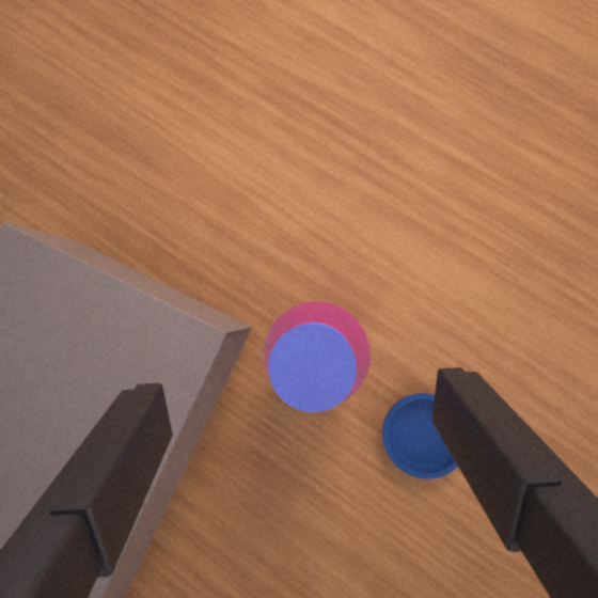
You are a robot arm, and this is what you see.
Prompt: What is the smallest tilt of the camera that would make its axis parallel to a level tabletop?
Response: Roughly 84°.

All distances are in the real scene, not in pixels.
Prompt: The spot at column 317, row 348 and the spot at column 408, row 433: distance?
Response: Roughly 139 millimetres.

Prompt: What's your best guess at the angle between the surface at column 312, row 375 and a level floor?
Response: Roughly 0°.

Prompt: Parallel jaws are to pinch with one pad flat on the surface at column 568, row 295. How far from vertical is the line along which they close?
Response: Roughly 0°.

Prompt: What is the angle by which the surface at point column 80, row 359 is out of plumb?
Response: Roughly 90°.

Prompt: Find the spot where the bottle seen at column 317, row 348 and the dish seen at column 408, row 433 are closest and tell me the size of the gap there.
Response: Roughly 37 millimetres.

